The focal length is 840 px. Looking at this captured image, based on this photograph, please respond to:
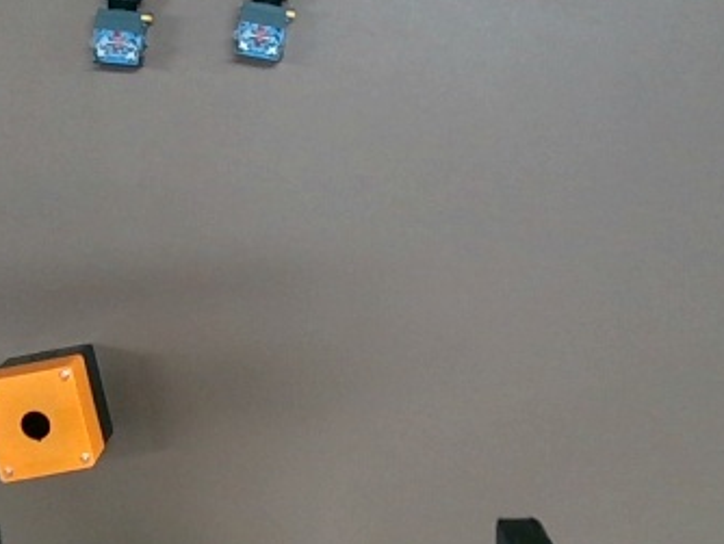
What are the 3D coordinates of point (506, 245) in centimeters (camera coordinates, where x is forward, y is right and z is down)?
(66.3, 11.1, -2.1)

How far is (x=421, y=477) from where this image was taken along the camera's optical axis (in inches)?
27.44

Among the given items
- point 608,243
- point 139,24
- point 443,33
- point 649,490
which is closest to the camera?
point 139,24

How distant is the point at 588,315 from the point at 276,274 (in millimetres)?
249

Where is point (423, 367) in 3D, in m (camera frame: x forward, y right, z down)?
(0.679, 0.048, 0.075)

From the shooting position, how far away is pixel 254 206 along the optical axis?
64.5 centimetres

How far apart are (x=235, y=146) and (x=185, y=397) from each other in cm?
20.5

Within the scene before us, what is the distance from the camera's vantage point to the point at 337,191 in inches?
25.45

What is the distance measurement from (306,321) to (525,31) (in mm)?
279

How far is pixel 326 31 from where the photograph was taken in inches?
24.50

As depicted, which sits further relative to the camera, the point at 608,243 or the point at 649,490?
the point at 649,490

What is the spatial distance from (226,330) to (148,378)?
7.4cm

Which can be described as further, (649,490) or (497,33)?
(649,490)

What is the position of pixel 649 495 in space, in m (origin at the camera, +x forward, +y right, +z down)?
(0.712, 0.234, 0.182)

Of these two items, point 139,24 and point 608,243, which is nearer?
point 139,24

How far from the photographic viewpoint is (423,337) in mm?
674

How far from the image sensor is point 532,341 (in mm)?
680

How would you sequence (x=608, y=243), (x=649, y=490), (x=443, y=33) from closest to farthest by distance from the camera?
(x=443, y=33) < (x=608, y=243) < (x=649, y=490)

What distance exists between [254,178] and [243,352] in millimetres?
138

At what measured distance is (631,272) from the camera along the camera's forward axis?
0.674m

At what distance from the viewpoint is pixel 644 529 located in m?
0.718

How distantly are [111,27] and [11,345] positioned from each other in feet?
0.867

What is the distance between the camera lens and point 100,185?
0.634 meters
